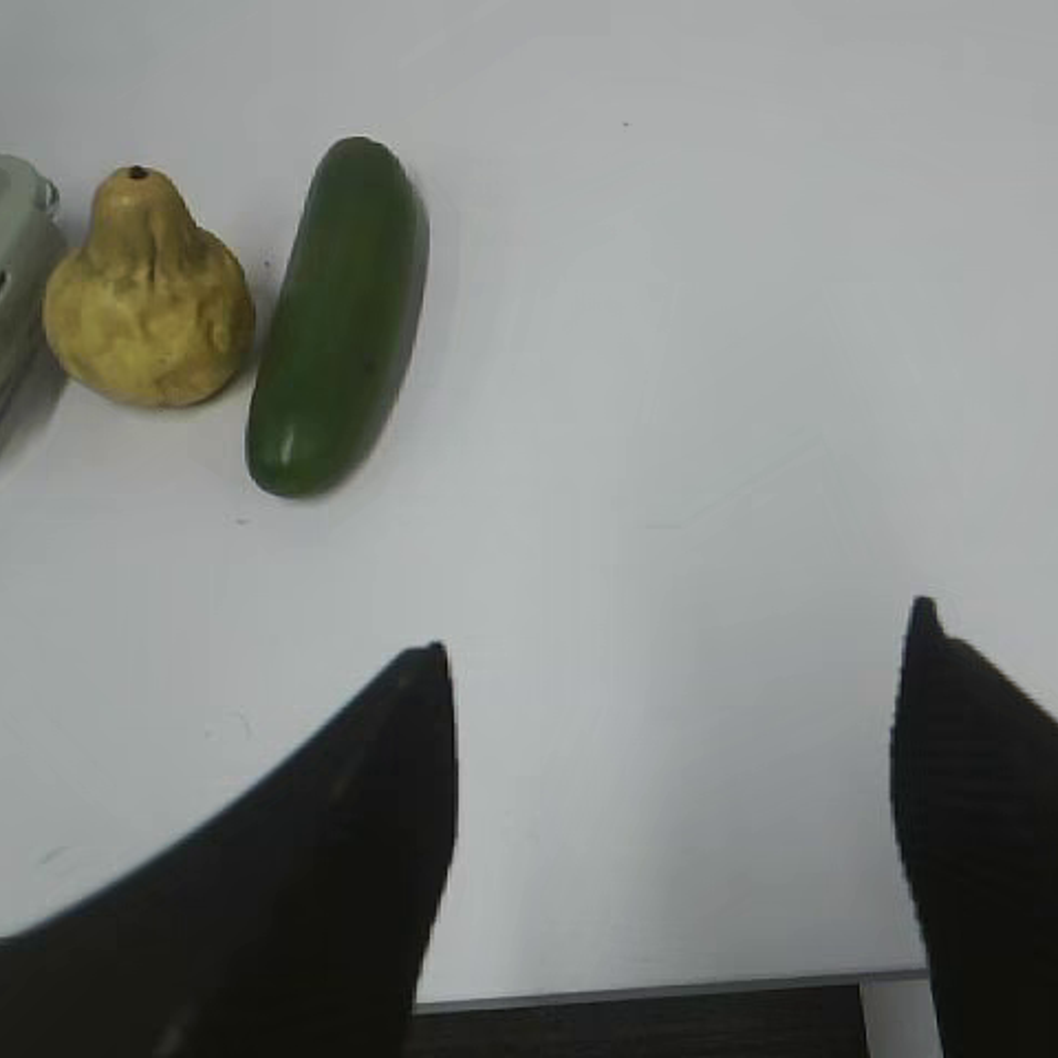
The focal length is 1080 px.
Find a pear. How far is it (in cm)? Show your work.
Pixel: (146, 298)
Endpoints: (106, 395), (200, 225)
Apparent span = sqrt((200 - 106)^2 + (395 - 225)^2) = 194 px
Physical span: about 7.0 cm
Depth = focal length * physical span / apparent span = 1080 * 7.0 / 194 = 39.0 cm
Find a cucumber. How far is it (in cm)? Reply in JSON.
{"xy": [340, 316], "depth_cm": 40.1}
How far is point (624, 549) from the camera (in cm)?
38.2
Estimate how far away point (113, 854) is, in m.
0.33
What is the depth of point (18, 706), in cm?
35.7
